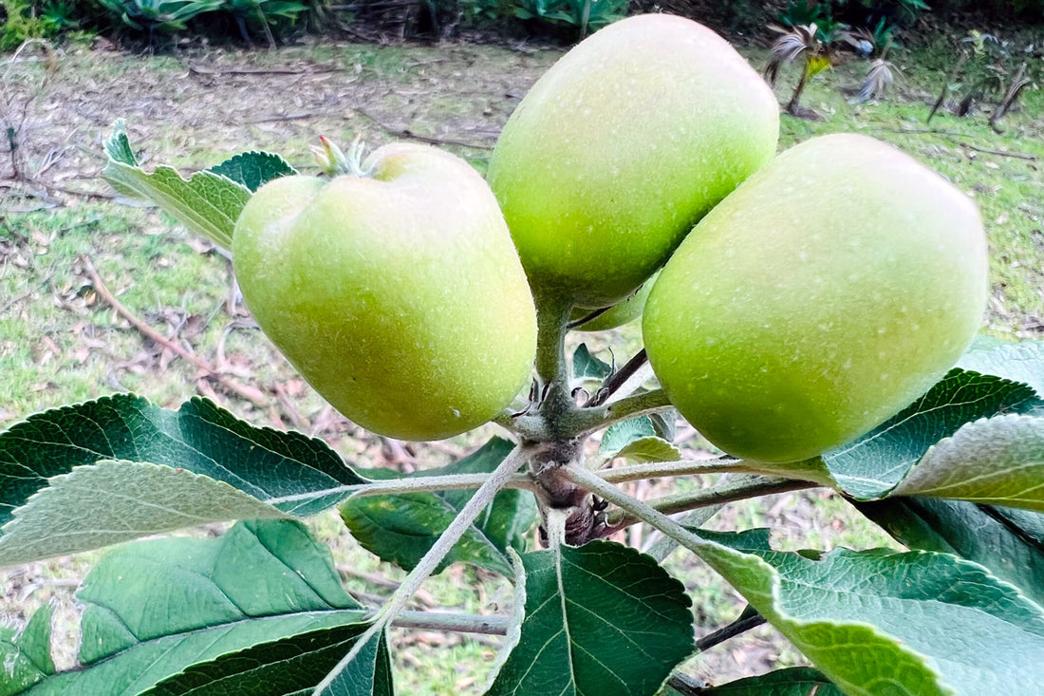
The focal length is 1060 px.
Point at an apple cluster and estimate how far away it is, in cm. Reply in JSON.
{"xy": [629, 235], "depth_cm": 16.4}
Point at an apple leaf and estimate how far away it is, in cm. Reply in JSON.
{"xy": [921, 429], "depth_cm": 19.4}
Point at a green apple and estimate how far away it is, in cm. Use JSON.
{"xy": [817, 298], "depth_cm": 14.8}
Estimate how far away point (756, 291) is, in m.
0.152
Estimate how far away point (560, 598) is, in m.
0.201
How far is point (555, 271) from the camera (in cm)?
17.0
